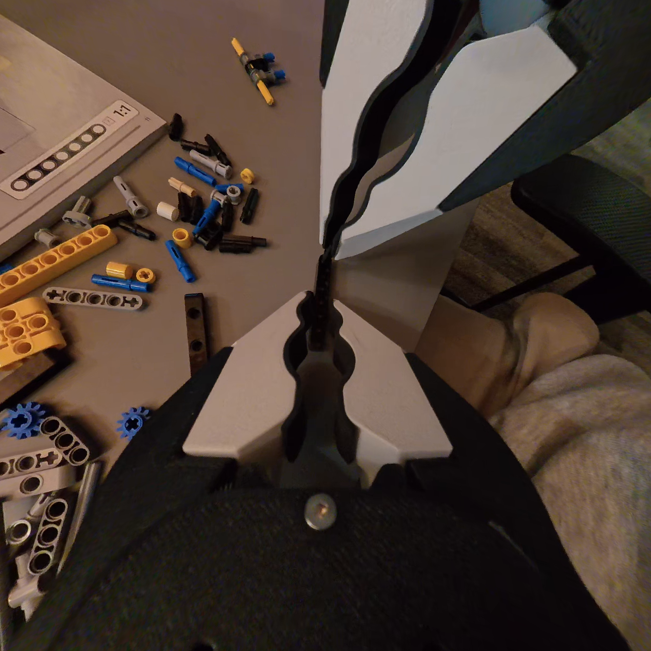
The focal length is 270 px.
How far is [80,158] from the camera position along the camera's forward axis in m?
0.141

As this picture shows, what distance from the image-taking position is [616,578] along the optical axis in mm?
96

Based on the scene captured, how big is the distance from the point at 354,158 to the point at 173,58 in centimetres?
17.5

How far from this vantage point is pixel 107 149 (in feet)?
0.480

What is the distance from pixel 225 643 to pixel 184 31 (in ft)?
0.980

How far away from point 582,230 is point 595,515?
0.212 meters

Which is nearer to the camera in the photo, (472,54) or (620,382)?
(472,54)

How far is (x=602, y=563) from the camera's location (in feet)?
0.326

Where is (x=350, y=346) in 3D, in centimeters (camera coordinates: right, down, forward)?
(0.9, 0.8, 9.9)

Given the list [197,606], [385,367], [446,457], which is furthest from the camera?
[385,367]

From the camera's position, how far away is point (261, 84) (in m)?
0.182

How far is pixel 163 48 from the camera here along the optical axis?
17.9 cm

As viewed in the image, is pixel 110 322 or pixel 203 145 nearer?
pixel 110 322

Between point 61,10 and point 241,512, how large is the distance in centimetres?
29.7

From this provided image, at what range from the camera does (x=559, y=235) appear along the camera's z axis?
23.3cm

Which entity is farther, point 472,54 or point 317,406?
point 317,406

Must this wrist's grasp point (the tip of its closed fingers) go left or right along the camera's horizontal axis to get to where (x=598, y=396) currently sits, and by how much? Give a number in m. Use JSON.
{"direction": "right", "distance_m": 0.153}

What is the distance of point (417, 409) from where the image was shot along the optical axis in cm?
7.5

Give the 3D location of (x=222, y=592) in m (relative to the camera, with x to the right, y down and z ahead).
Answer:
(-0.015, 0.040, 0.041)

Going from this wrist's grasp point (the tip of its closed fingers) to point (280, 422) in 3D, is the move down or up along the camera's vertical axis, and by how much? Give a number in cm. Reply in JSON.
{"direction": "down", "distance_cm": 3.9}

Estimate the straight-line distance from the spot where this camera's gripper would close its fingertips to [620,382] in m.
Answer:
0.186

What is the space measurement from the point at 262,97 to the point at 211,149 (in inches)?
2.44

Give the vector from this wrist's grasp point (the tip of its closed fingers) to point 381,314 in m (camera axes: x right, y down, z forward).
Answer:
(0.033, 0.008, 0.010)

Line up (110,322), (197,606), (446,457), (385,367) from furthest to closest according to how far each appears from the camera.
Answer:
(110,322)
(385,367)
(446,457)
(197,606)

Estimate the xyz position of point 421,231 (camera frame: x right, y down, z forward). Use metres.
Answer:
(0.065, -0.064, 0.186)

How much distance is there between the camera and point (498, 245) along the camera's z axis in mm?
1169

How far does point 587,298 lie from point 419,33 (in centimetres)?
34.6
